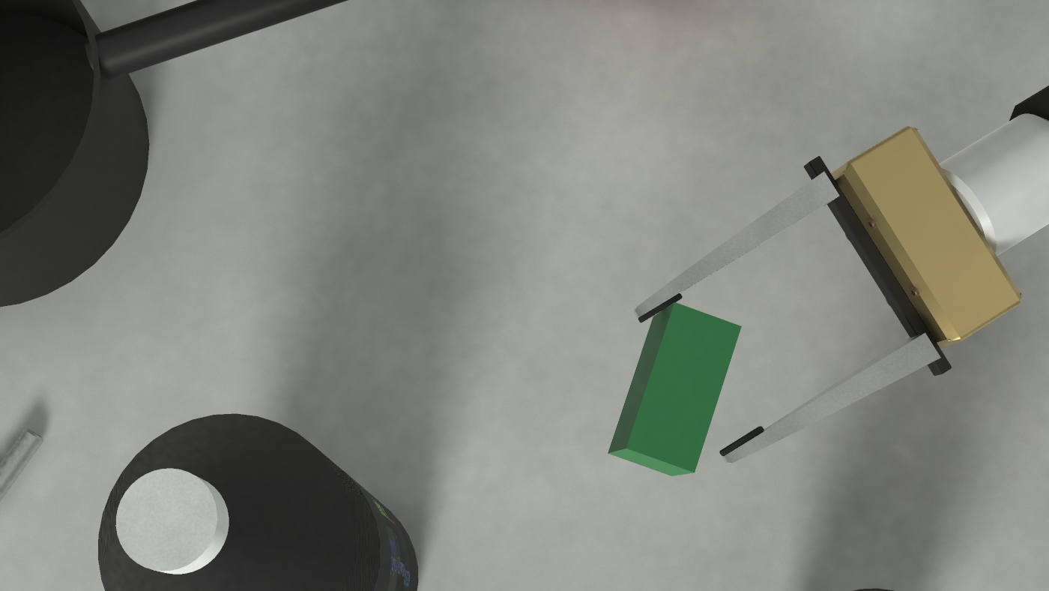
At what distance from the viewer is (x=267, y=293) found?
0.789 meters

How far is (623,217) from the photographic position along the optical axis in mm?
793

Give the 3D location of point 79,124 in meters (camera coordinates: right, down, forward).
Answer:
(-0.234, -0.090, 0.810)

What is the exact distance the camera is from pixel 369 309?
0.786 metres

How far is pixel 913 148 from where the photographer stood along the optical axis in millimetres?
656

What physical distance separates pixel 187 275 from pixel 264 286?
0.040 m

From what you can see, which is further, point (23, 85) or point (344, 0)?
point (23, 85)

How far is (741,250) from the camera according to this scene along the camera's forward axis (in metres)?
0.653

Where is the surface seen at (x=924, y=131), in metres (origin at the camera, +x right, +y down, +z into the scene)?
(0.207, -0.085, 0.799)

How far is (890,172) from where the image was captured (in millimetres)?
653

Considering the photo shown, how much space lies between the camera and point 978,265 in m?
0.651

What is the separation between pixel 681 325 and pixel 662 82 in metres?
0.219

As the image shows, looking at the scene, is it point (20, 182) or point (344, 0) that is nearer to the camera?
point (344, 0)

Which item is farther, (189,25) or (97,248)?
(97,248)

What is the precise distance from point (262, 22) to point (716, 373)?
0.269 meters

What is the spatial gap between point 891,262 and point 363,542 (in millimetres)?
260

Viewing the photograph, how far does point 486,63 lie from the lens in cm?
81.5
